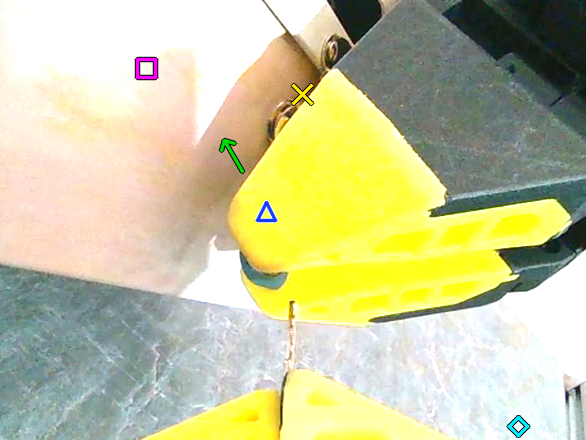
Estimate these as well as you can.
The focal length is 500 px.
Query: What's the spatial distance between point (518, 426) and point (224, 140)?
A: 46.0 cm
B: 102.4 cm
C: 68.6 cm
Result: A: 46.0 cm
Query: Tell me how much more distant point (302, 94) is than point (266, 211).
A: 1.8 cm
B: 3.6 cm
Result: B: 3.6 cm
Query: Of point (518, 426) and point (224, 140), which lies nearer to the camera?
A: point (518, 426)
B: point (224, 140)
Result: B: point (224, 140)
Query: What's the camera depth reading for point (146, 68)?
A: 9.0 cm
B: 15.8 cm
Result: A: 9.0 cm
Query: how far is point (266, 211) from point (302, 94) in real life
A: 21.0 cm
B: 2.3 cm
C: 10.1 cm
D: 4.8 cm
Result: D: 4.8 cm
